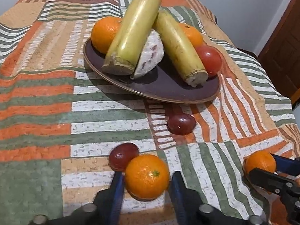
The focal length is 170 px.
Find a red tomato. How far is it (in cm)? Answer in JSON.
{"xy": [209, 59], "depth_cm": 20.4}
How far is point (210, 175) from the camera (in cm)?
14.8
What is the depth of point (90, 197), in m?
0.116
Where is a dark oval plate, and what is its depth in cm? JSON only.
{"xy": [170, 88], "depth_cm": 19.8}
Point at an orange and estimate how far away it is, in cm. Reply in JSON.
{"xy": [147, 178], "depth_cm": 11.2}
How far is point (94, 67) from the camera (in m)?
0.160
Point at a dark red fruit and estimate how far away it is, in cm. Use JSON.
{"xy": [122, 155], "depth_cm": 12.9}
